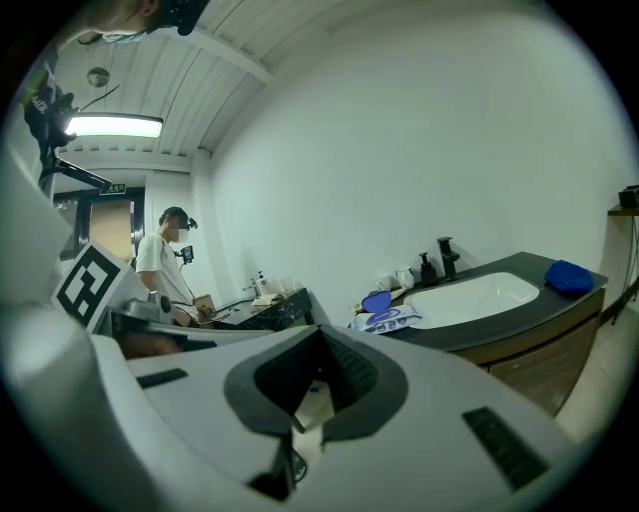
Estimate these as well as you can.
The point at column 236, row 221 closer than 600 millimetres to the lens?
no
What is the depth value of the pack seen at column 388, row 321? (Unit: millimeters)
370 millimetres
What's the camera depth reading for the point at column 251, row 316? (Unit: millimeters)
621 millimetres
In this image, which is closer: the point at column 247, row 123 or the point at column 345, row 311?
the point at column 345, row 311
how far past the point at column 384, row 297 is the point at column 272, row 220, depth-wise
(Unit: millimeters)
571 millimetres
